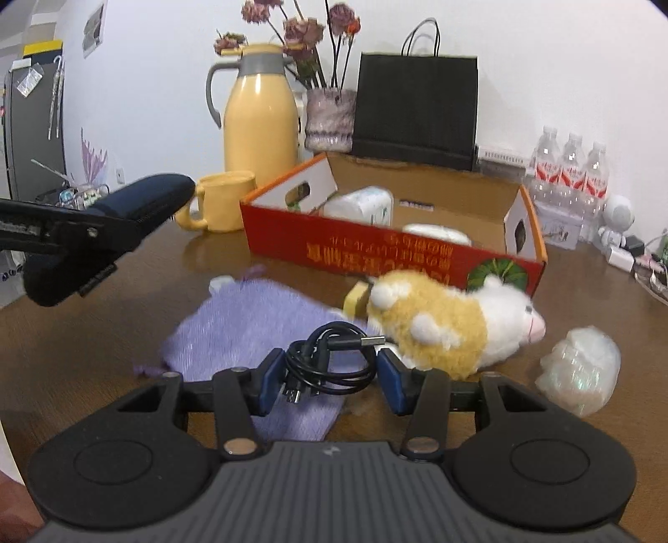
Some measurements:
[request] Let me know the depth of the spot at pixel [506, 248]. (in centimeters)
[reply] 36.9 cm
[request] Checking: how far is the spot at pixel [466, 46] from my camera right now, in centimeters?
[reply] 48.6 cm
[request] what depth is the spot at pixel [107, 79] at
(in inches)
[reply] 41.5 in
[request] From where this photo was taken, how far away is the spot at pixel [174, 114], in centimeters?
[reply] 95.6 cm
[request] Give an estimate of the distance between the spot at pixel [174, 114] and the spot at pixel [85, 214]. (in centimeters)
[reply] 110.1 cm
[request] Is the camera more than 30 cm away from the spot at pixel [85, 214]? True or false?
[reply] false
